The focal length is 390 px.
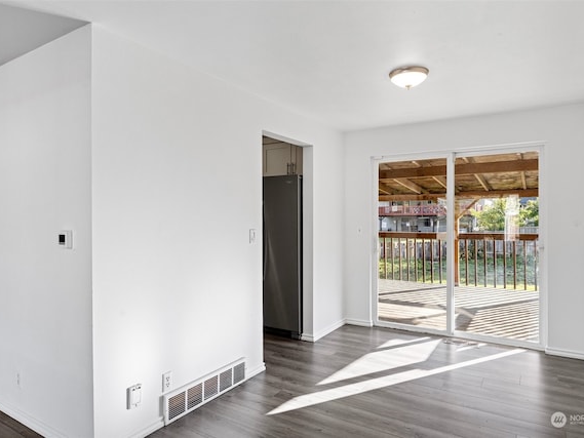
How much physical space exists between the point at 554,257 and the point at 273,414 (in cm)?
315

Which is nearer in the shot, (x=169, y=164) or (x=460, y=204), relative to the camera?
(x=169, y=164)

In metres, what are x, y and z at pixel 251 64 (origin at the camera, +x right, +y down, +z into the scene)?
(-0.29, -1.12, 2.81)

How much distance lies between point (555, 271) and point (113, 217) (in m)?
4.04

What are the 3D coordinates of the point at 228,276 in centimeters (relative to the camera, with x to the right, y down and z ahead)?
(-53, 48, 321)

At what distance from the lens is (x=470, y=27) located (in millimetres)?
2230

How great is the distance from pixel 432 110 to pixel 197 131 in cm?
247

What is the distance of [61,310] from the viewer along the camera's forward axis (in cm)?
240

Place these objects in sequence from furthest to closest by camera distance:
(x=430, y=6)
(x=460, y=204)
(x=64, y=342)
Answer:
(x=460, y=204), (x=64, y=342), (x=430, y=6)

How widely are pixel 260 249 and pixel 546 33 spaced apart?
2.63 m

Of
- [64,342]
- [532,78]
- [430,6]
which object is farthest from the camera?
[532,78]

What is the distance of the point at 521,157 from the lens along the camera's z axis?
13.6 feet

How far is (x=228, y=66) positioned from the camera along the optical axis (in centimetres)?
285

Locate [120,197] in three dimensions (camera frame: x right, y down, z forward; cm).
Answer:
(-105, -13, 238)

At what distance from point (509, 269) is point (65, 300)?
4253 mm

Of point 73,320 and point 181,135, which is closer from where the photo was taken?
point 73,320

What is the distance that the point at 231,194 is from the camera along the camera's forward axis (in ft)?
10.7

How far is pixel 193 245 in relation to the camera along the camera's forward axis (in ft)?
9.46

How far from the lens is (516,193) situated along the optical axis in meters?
4.16

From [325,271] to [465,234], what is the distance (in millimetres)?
1686

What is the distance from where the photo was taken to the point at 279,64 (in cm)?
280

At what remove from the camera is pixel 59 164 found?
2.42m

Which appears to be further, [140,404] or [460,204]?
[460,204]
